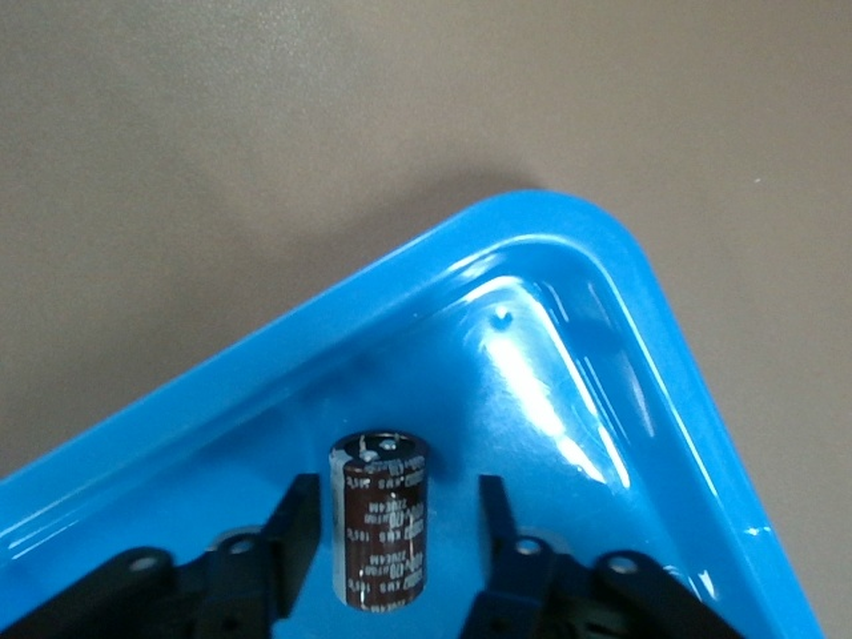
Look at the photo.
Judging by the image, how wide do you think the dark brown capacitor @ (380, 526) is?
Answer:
27 mm
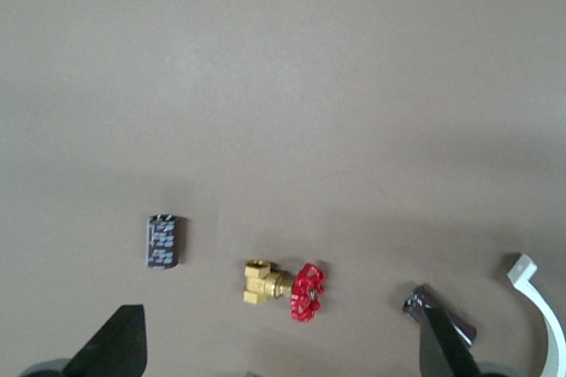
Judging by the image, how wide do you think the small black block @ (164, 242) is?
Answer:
29 mm
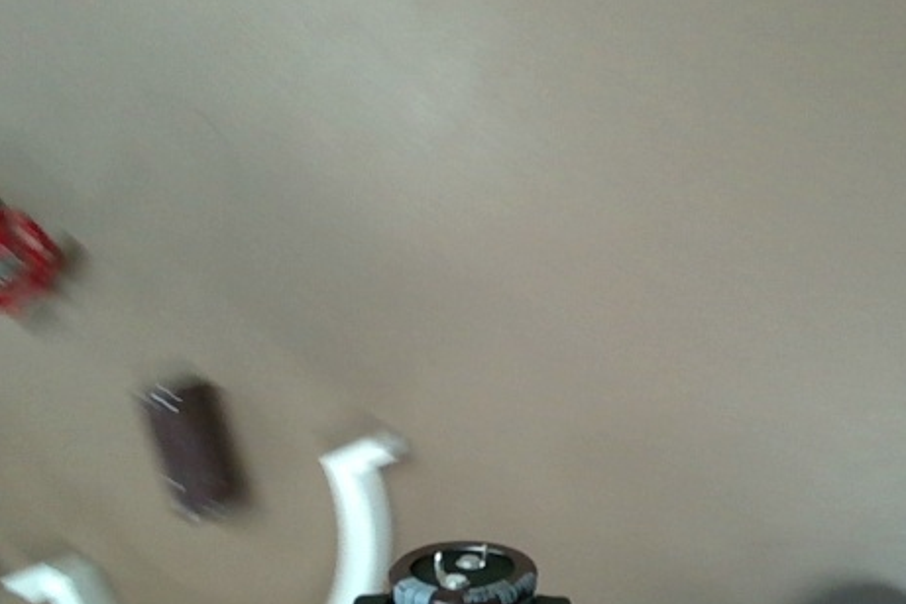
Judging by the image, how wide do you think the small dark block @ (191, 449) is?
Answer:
33 mm
